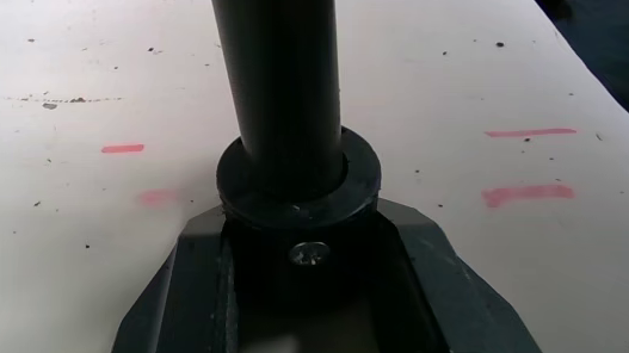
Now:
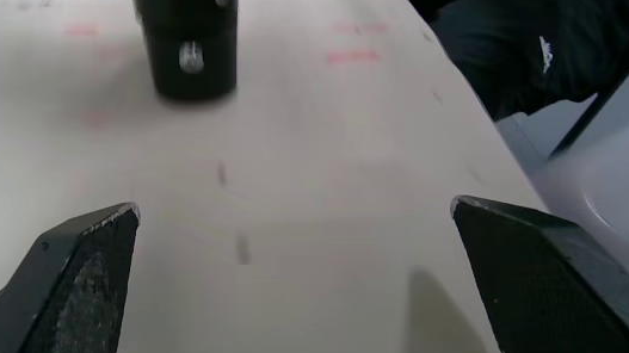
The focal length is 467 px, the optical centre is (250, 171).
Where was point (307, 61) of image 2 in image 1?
[425, 162]
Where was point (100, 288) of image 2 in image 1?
on the gripper
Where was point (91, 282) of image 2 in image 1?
on the gripper
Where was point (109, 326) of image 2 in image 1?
on the gripper
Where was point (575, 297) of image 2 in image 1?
on the gripper
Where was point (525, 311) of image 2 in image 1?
on the gripper
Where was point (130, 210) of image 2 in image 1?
on the gripper
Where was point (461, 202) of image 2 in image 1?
on the gripper
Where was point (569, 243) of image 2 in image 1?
on the gripper
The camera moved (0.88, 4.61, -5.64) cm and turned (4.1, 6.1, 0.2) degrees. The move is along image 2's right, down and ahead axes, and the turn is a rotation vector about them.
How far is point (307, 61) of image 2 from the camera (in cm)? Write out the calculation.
Match in image 1: (425, 162)
Lens distortion: small
With the camera's turn undone = (425, 162) rotated by (-4.1, -6.1, -0.2) degrees = (370, 195)
Parallax in y = 195 − 61 = 134 px
Pixels from centre = 195 − 171 = 24 px
Depth = (focal length × move down − pixels from centre × move ahead) / parallax = (467 × 4.61 − 24 × (-5.64)) / 134 = (2152.87 − (-135.36)) / 134 = 2288.23 / 134 = 17.1 cm
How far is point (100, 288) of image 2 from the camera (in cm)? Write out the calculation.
Match in image 1: it moves with the camera, so can't triangulate
Depth by eye ≈ 7.7 cm
